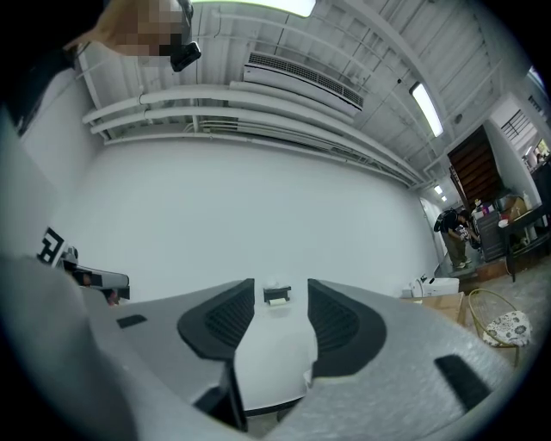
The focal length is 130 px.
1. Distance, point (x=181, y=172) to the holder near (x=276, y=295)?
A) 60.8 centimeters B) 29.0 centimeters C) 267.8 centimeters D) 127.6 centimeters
D
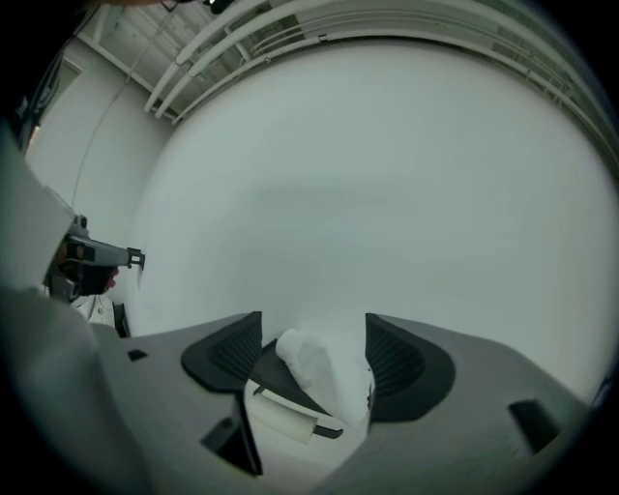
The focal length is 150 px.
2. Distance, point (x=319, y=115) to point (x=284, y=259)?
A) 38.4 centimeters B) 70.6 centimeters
A
